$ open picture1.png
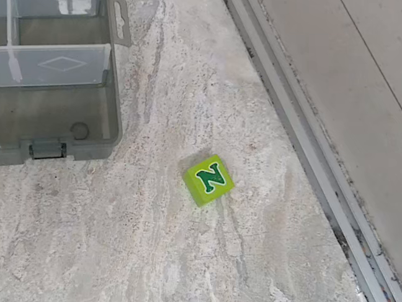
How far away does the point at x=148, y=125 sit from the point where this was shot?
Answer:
It's roughly 355 millimeters from the lens.
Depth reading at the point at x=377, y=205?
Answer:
424 millimeters.
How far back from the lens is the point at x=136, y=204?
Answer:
Estimated at 332 millimeters.
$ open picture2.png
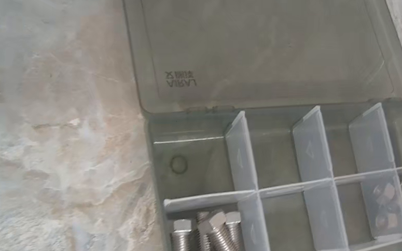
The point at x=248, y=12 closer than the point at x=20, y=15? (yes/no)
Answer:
No
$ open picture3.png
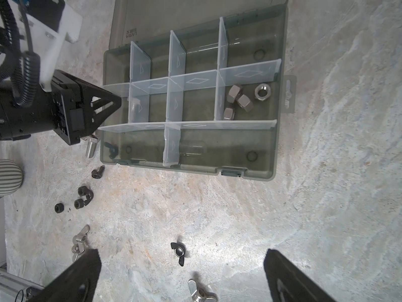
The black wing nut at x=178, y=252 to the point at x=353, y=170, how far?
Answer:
approx 281 millimeters
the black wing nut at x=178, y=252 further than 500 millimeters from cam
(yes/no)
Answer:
No
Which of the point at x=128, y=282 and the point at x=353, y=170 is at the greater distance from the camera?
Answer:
the point at x=128, y=282
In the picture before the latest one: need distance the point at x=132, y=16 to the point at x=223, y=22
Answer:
Best guess: 88 millimeters.
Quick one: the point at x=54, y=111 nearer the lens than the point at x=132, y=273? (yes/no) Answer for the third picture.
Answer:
Yes
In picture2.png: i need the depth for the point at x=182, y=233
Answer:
Depth: 286 millimeters.
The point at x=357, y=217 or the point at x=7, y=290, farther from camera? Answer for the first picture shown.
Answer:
The point at x=357, y=217 lies farther out.
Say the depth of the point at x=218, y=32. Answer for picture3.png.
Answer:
268 millimeters from the camera.
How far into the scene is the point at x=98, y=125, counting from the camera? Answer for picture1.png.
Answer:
About 343 millimeters from the camera.
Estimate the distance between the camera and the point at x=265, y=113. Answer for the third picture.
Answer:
Maybe 265 millimeters.
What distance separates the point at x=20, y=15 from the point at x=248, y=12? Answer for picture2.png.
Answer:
Around 207 millimeters.
